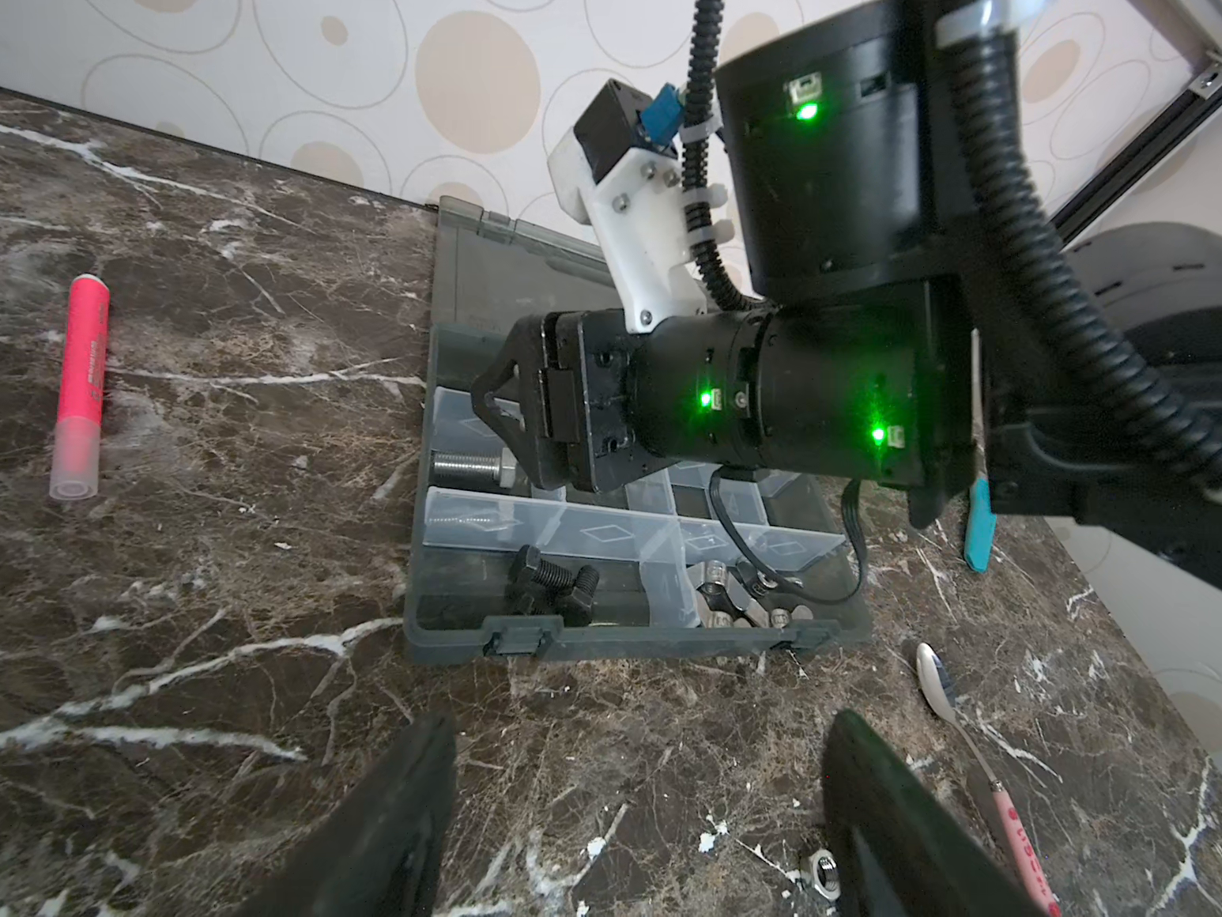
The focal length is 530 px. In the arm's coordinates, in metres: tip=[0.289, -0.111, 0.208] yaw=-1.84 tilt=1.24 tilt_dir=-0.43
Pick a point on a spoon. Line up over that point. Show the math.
Spoon: pixel (929, 665)
Spot straight below the gripper: (426, 875)
Offset right in the image: about 0.344 m
Offset up in the image: about 0.131 m
Image right, in the arm's axes = (cos(yaw), sin(yaw)) = (cos(-1.84), sin(-1.84)) = (-0.266, -0.964)
Image up, in the arm's axes = (-sin(yaw), cos(yaw)) = (0.964, -0.266)
Move = offset right * image right + offset up * image up = 0.344 * (-0.266, -0.964) + 0.131 * (0.964, -0.266) = (0.035, -0.366) m
Target = tip + move = (0.289, -0.111) + (0.035, -0.366) = (0.324, -0.477) m
Distance to move = sqrt(0.035^2 + (-0.366)^2) = 0.368 m
Lined up before the move (within 0.02 m)? 0.368 >= 0.02, so no
